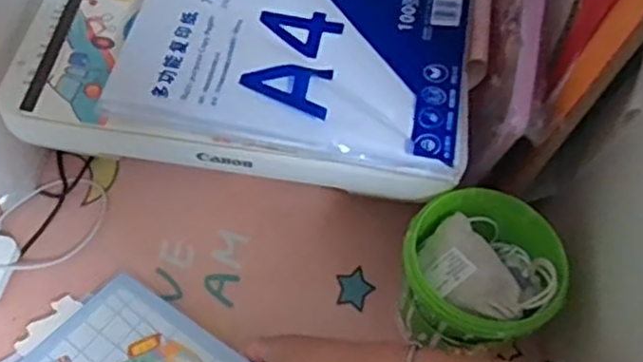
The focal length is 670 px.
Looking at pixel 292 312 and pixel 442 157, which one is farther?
pixel 292 312

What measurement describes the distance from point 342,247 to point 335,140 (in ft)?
0.55

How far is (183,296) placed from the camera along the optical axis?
25.41 inches

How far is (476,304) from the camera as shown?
1.775 ft

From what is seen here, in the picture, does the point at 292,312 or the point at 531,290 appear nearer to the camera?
the point at 531,290

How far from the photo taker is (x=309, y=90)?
0.58 metres

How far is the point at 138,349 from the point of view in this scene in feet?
1.89

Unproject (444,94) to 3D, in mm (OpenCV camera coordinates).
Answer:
(103, -71, 591)

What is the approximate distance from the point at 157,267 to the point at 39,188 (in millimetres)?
161

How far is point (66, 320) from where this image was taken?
0.60 meters

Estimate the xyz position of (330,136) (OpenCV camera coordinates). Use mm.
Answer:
(6, -34, 552)

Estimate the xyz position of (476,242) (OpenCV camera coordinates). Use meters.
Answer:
(0.129, 0.054, 0.567)

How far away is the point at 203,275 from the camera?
0.66 m

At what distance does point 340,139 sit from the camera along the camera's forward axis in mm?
550

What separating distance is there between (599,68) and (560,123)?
0.05 m

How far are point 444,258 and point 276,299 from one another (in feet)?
0.60

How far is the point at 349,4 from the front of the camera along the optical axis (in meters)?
0.66

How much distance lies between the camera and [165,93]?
56.6 centimetres

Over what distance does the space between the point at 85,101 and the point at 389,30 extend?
28.4cm

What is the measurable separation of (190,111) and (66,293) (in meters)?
0.23
